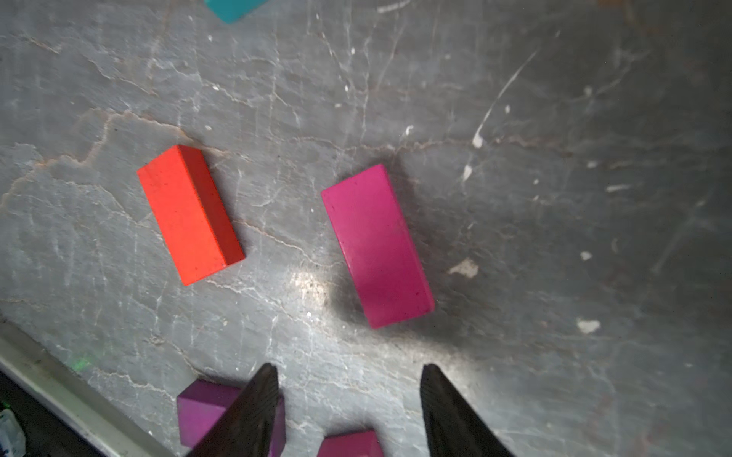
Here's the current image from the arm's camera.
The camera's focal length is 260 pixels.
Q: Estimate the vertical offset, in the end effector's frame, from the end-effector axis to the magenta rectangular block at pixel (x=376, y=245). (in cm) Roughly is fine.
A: 3 up
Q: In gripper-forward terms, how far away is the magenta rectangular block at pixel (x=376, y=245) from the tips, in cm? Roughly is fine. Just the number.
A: 3
